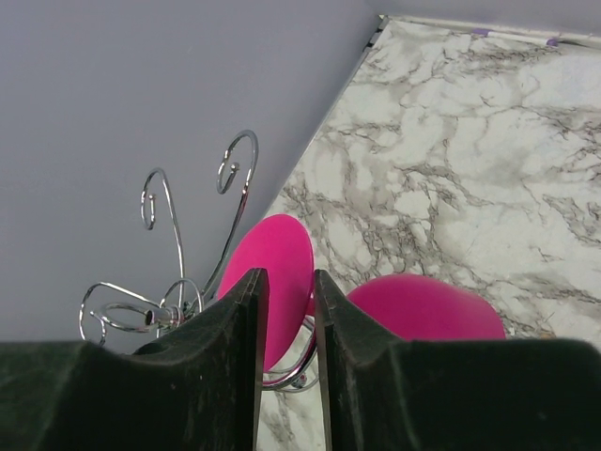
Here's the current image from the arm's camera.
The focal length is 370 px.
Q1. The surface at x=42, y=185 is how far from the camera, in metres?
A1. About 0.546 m.

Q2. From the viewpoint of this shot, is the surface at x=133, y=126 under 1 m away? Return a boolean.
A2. True

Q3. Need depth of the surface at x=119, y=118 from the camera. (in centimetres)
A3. About 55.7 cm.

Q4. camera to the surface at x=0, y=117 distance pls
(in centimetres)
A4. About 48.3 cm.

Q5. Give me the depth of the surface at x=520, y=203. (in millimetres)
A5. About 419 mm.

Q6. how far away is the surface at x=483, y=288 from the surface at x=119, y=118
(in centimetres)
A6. About 55.8 cm.

